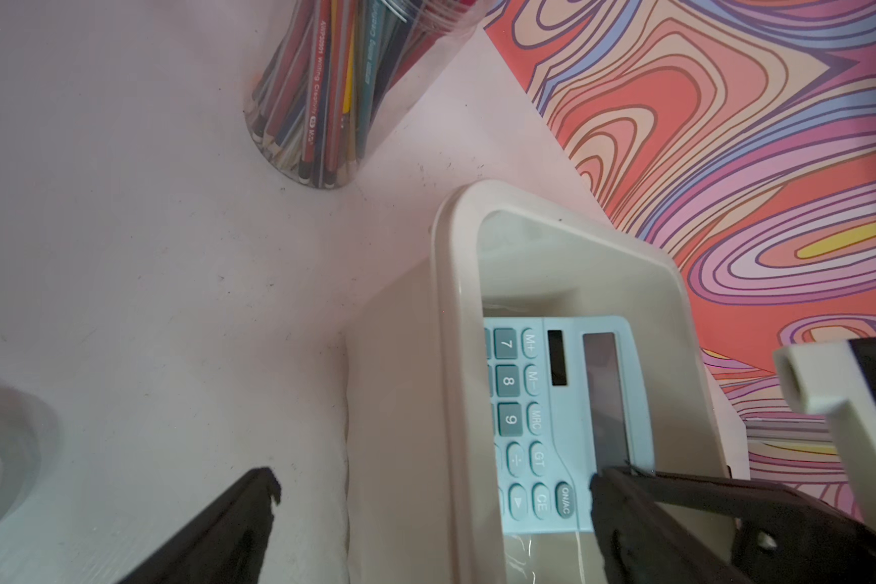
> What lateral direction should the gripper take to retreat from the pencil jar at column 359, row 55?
right
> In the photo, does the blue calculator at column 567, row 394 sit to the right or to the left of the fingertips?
right
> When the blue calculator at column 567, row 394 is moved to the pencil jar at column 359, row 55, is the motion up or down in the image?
up
